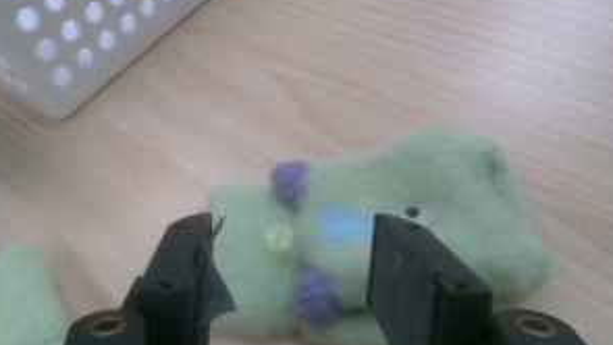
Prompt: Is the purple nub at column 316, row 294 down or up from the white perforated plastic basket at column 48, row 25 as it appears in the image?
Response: down

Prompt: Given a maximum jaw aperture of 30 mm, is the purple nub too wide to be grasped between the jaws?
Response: No.

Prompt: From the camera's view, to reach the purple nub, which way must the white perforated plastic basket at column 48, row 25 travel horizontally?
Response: right

